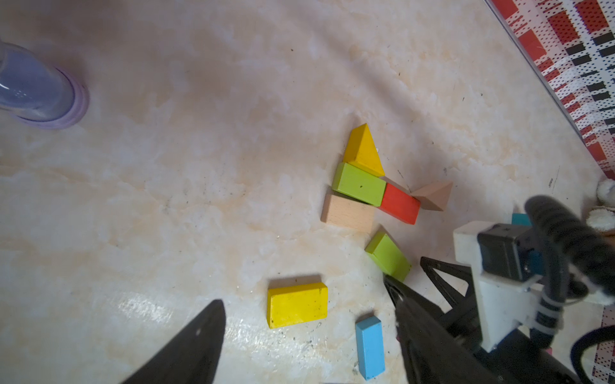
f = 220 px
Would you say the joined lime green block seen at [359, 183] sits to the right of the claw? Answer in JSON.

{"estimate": true}

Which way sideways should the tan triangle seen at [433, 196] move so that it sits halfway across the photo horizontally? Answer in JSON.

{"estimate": "left"}

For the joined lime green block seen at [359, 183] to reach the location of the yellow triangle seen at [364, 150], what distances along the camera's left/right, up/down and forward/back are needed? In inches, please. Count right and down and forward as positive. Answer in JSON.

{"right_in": 0.1, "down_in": -1.2, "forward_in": -0.6}

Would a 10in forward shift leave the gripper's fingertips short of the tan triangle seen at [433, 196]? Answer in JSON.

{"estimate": false}

